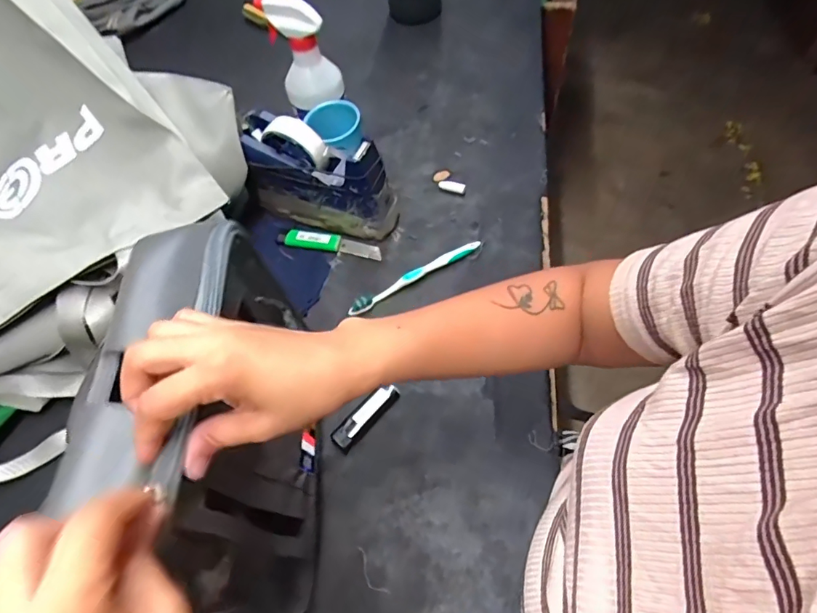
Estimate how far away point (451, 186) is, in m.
0.64
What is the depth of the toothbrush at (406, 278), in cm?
57.2
